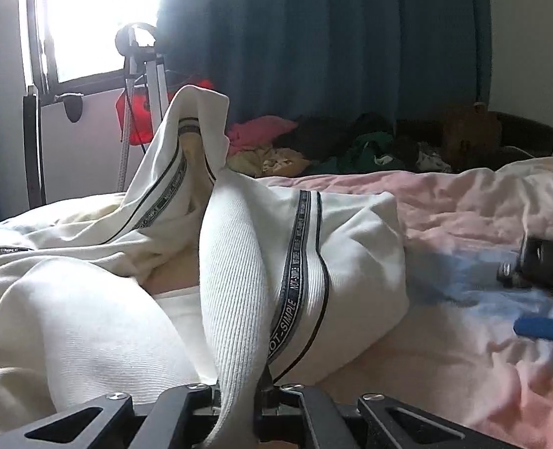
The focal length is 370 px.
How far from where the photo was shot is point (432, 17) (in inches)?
62.22

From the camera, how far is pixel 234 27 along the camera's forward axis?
1502 millimetres

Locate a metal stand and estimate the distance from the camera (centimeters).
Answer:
(155,94), 107.5 centimeters

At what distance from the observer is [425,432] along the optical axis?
0.246ft

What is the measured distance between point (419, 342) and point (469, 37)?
1981 millimetres

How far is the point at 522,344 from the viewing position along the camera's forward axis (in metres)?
0.29

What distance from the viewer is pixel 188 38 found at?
148.5 cm

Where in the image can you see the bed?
(490, 215)

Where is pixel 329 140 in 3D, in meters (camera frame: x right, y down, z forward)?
(0.203, -0.320, 1.376)

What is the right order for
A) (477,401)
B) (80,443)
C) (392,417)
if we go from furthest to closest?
(477,401) → (392,417) → (80,443)

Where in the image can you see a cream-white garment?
(83, 314)

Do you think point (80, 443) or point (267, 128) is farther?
point (267, 128)

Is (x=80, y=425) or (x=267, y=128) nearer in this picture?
(x=80, y=425)

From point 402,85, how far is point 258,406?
1881 mm

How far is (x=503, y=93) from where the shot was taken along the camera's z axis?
1.66m

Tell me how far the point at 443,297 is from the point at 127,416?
0.38m

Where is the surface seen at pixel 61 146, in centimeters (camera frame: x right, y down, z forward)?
(-102.2, -41.6, 155.5)

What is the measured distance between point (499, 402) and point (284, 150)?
123.0 centimetres

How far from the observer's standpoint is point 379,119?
4.998 feet

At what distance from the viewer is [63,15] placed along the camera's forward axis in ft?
4.78
